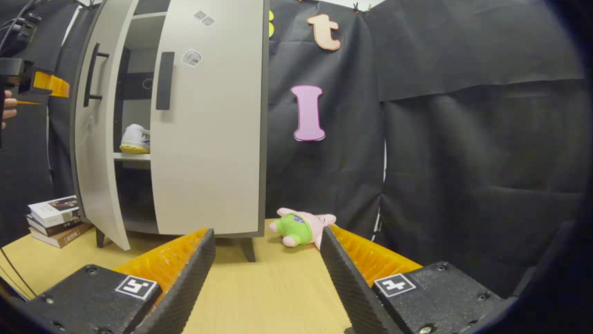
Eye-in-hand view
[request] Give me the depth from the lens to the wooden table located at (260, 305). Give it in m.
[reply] roughly 0.386 meters
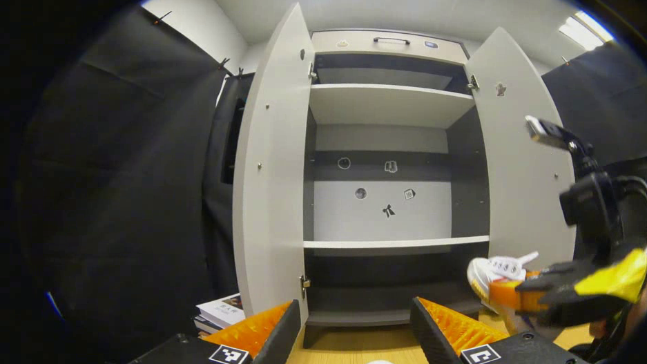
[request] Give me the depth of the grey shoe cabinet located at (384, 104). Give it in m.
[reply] roughly 0.624 meters
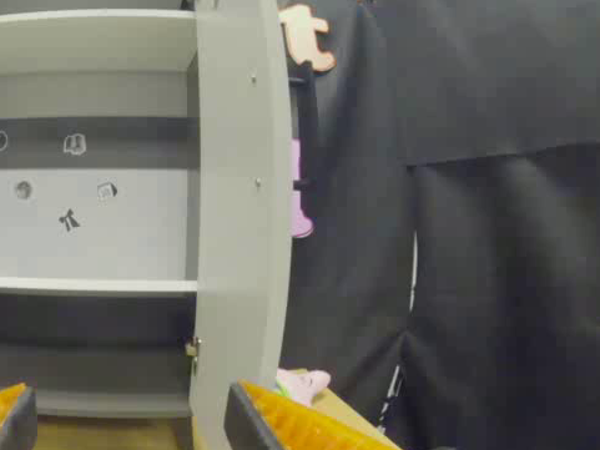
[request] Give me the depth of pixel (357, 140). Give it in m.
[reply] roughly 0.991 meters
